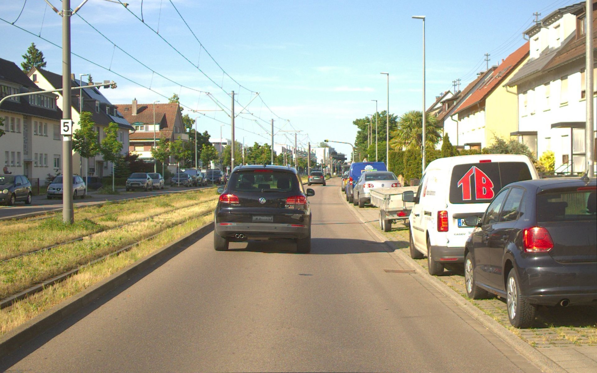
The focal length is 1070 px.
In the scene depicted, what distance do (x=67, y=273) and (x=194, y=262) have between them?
3173mm

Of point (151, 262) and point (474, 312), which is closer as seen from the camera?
point (474, 312)

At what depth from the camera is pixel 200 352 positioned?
925 cm

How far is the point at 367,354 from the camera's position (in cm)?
919

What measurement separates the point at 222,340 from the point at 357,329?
158cm

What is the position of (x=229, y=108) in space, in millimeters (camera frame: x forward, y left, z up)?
(76250, 4800, 5312)

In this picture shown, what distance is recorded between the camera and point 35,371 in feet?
27.3

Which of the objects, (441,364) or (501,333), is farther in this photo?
(501,333)

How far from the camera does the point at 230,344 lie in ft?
31.7

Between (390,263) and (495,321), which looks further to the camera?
(390,263)

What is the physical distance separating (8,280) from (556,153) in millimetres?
39620

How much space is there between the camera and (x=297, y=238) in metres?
19.3

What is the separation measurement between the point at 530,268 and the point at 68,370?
4.45 metres

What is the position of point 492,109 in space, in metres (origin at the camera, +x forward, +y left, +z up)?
(72.65, -13.35, 4.94)

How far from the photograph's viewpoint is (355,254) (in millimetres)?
20595

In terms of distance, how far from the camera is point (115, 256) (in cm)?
1888

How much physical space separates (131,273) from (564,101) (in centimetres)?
3852

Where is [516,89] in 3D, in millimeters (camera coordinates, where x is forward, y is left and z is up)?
(70008, -14455, 6106)

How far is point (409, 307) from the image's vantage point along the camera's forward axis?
12.6 meters

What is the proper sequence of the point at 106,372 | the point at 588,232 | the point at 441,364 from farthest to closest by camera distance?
the point at 588,232
the point at 441,364
the point at 106,372

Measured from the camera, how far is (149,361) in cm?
876

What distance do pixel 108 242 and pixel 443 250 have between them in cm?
857

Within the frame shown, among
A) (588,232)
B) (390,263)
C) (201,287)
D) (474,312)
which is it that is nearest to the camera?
(588,232)
